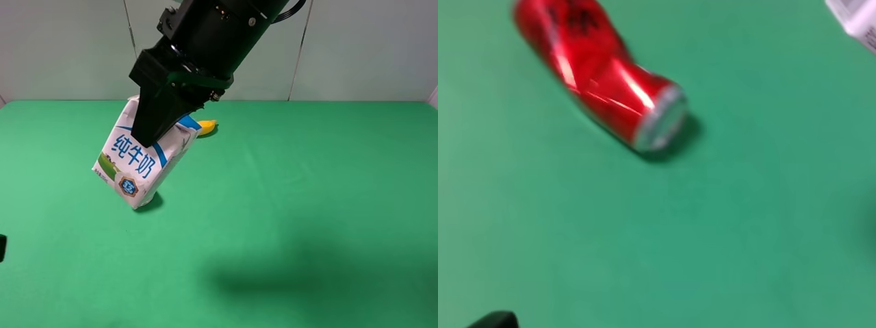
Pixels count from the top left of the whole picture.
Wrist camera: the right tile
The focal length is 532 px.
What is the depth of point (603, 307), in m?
0.332
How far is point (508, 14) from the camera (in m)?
0.411
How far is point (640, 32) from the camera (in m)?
0.429
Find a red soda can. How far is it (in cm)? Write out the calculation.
Position in the image: (597, 70)
Opposite edges: (570, 93), (623, 43)
Apparent size = sqrt((623 - 570)**2 + (93 - 43)**2) = 73 px
Actual size ~ 5.0 cm
Distance from the camera = focal length * actual size / apparent size = 532 * 5.0 / 73 = 36.4 cm
